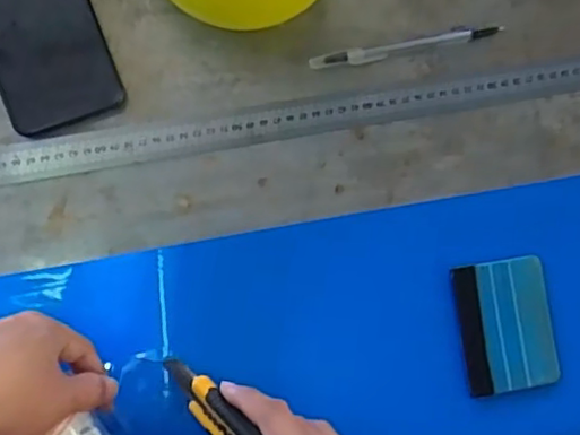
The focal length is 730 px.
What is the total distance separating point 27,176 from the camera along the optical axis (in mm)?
525

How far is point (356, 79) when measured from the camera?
552mm

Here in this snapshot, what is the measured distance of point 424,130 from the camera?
1.821 ft

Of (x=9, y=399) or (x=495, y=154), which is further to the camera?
(x=495, y=154)

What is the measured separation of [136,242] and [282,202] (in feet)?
0.361

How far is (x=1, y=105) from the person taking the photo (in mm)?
520

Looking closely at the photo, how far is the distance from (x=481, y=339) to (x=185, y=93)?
0.287 metres

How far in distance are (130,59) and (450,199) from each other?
0.855 feet

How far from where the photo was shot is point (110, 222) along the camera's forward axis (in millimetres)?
530

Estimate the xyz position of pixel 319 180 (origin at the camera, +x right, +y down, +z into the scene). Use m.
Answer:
(0.022, -0.028, 0.545)

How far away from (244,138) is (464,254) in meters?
0.187

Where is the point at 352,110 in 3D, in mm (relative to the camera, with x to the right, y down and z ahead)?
(47, -81, 551)

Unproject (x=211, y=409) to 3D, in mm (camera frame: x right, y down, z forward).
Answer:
(-52, 127, 485)

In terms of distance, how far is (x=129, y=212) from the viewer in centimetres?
53.2

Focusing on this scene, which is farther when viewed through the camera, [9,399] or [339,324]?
[339,324]

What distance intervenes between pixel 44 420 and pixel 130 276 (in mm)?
160

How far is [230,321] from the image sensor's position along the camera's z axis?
0.553 meters

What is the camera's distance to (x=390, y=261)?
546 millimetres

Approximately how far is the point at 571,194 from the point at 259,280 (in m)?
0.251

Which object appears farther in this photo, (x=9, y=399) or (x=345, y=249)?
(x=345, y=249)

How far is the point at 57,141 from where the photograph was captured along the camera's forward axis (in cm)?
52.7
